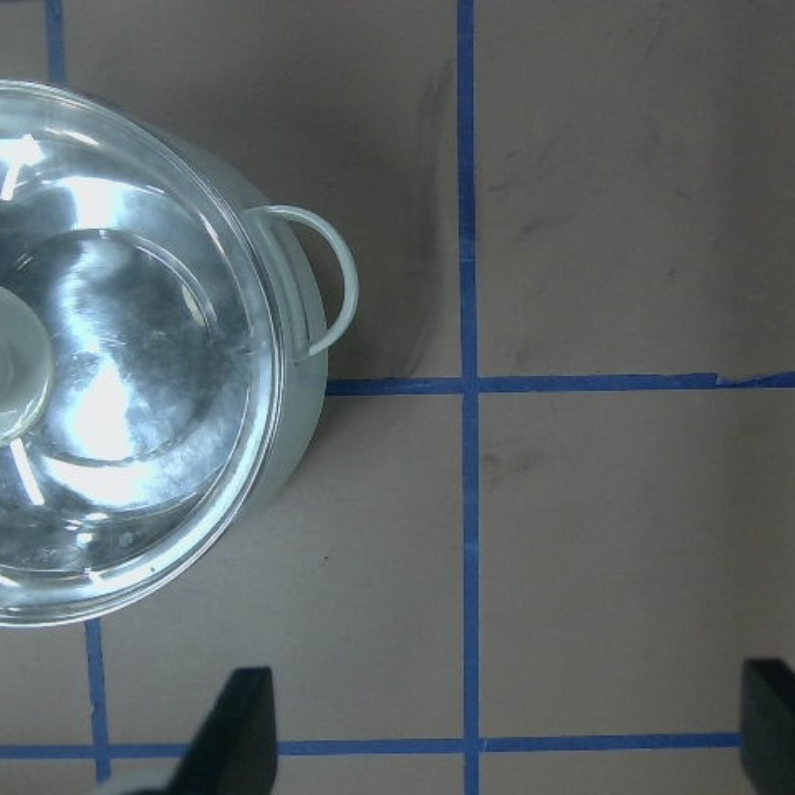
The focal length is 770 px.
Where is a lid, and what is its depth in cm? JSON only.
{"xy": [125, 416], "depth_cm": 39.0}
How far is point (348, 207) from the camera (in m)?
0.46
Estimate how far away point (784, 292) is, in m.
0.47
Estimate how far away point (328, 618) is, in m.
0.49
